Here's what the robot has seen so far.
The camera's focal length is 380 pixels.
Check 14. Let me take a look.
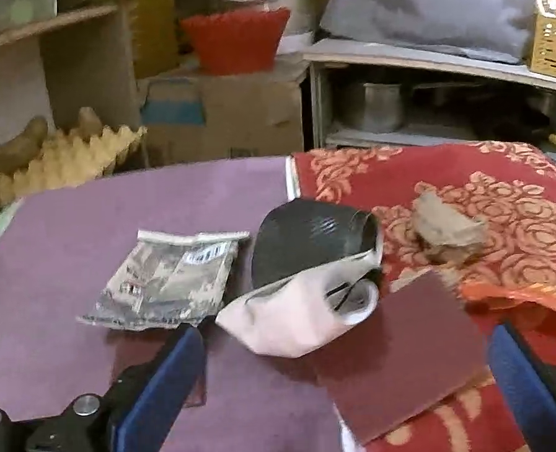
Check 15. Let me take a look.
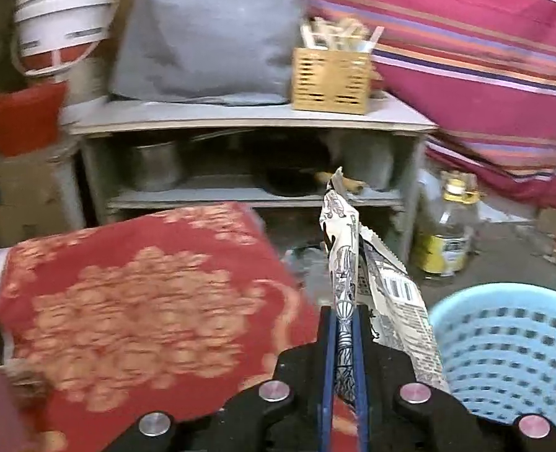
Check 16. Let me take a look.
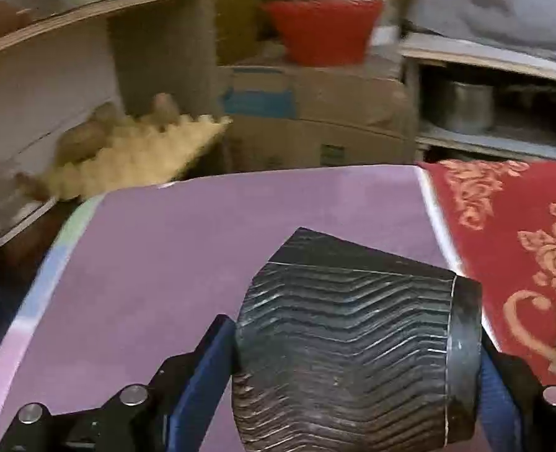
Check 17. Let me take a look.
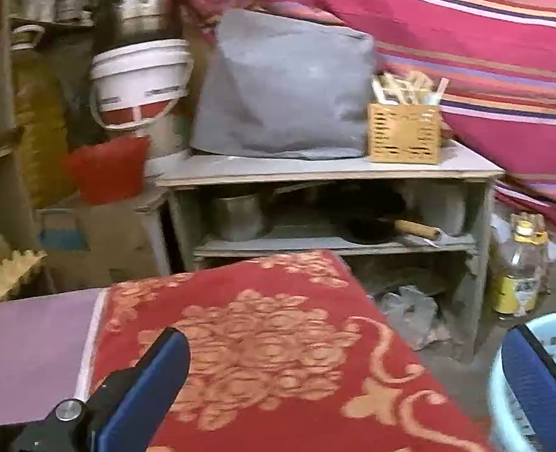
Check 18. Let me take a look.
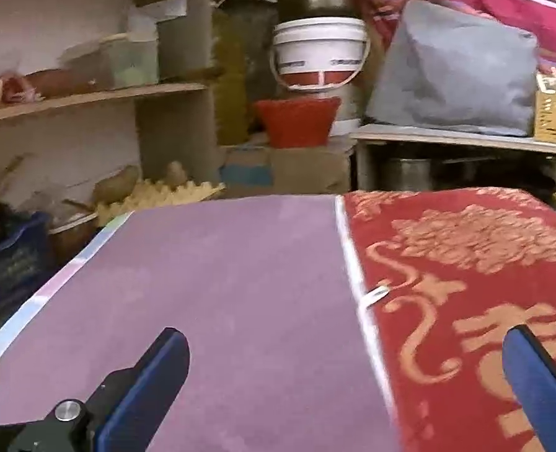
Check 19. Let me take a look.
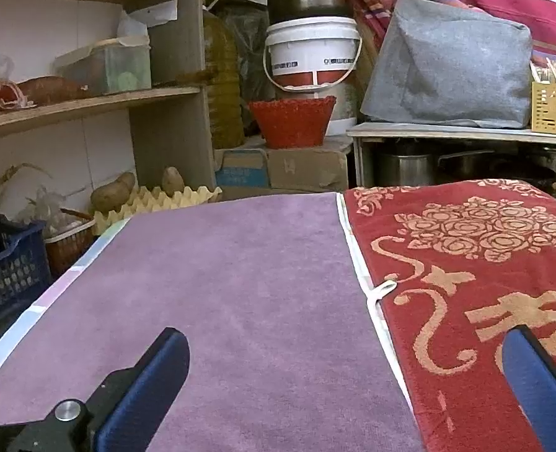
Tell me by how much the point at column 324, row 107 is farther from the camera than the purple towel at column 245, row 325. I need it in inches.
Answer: The point at column 324, row 107 sits 25.6 inches further back.
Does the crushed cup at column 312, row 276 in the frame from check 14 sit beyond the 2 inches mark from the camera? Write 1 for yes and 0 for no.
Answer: 1
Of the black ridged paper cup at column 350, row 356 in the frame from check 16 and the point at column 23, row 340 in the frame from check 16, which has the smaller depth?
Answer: The black ridged paper cup at column 350, row 356 in the frame from check 16.
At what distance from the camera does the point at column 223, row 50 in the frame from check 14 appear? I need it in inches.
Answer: Maybe 27.7 inches.
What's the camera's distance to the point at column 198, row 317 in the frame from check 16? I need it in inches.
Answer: That's 10.2 inches.
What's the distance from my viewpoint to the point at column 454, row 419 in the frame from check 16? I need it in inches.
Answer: The point at column 454, row 419 in the frame from check 16 sits about 3.4 inches away.
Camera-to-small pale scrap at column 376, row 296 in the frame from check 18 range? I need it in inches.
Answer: 13.1 inches from the camera.
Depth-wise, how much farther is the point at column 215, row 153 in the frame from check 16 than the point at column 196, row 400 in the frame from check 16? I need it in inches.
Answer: by 26.9 inches
